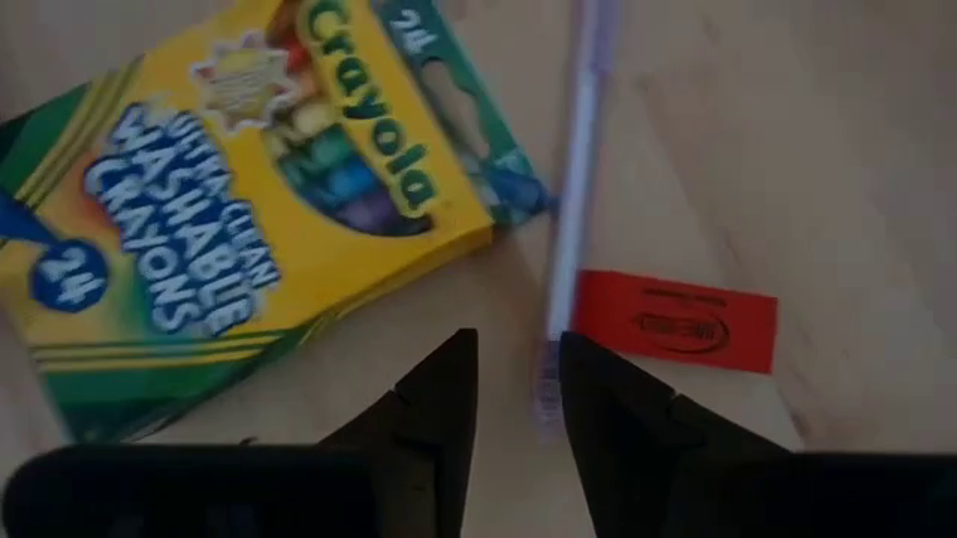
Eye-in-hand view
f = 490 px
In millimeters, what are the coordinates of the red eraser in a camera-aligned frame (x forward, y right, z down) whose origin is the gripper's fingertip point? 11, 38, -8
